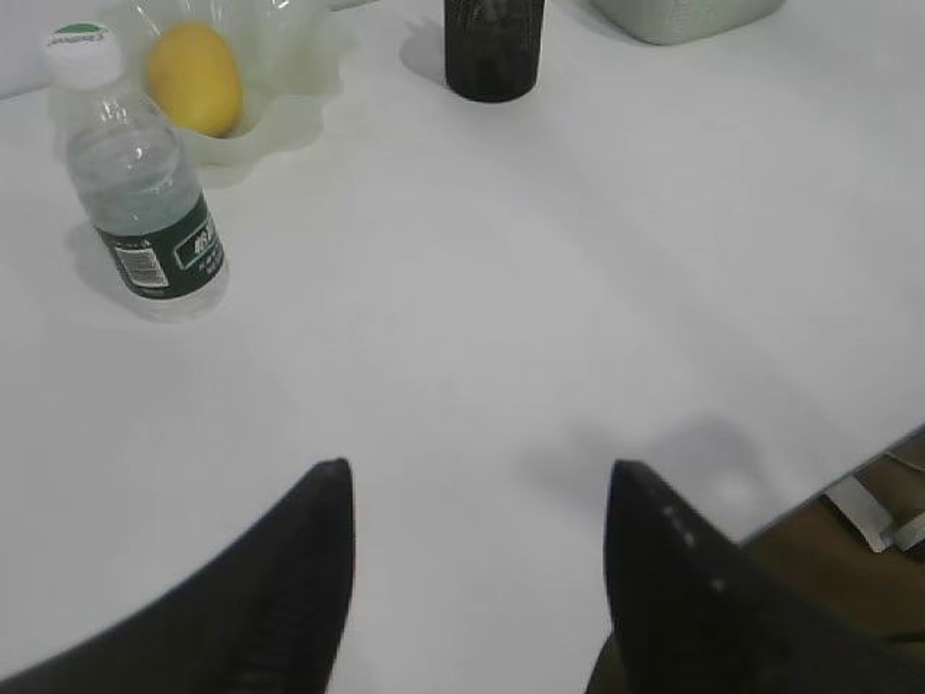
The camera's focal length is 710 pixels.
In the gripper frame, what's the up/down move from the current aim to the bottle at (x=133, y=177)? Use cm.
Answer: Up 1.4 cm
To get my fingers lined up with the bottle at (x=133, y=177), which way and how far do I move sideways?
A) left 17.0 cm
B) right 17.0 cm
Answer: A
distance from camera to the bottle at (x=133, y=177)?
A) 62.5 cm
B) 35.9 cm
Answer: B
